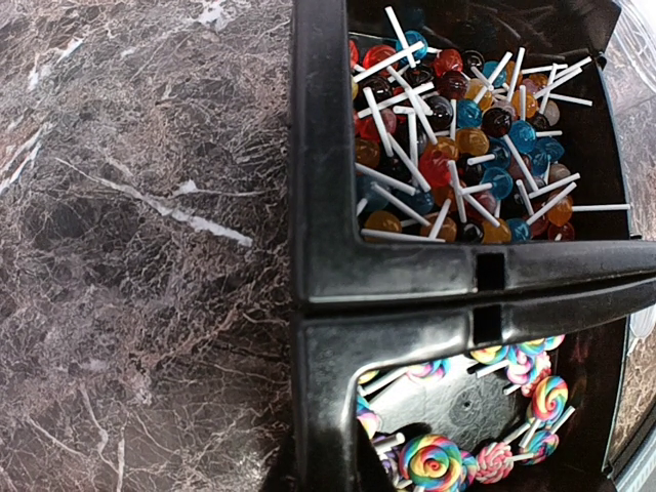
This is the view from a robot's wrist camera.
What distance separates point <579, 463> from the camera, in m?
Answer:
Approximately 0.127 m.
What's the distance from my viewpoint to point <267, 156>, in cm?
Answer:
I'd estimate 17.2 cm.
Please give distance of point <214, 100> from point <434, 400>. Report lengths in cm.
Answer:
Close to 18.0 cm.
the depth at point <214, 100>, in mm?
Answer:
About 168 mm from the camera.
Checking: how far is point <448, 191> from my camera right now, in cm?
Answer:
12.7 cm.
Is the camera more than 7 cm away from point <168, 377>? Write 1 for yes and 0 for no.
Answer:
1
